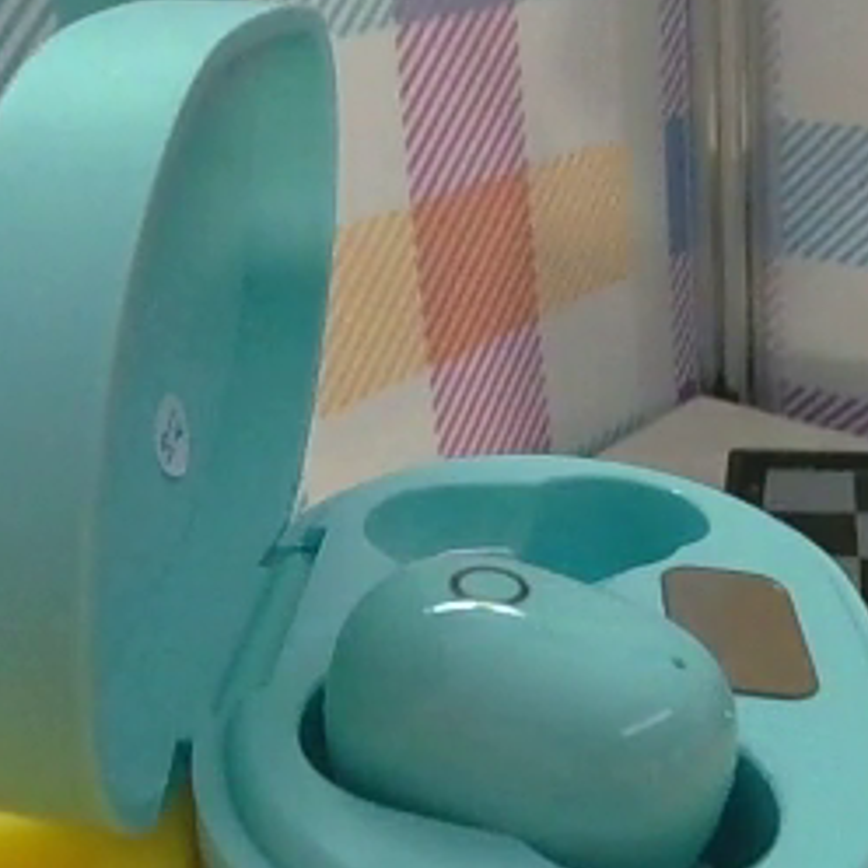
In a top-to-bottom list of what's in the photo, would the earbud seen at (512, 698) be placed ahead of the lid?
No.
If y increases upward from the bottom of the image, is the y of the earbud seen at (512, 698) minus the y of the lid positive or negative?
Negative.
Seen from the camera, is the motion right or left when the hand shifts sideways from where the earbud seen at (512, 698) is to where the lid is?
Left.
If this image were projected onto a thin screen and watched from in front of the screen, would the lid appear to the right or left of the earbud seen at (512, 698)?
Left.
